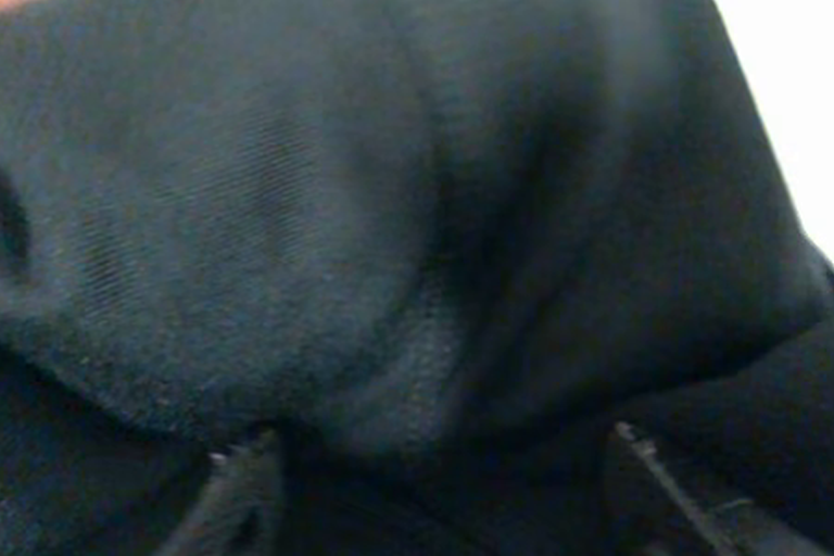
how far sideways is the dark garment located at (312, 186) from the tool tip
Answer in centimetres. Answer in a sentence.
For the fingers to line up with the dark garment located at (312, 186), the hand should shift 1.8 cm to the left.
What is the depth gap between the gripper fingertips and the dark garment located at (312, 186), along the approach direction only? Answer in centimetres. Answer in a sentence.
Projected onto the approach axis, the distance from the fingertips to the dark garment located at (312, 186) comes to 1.1 cm.
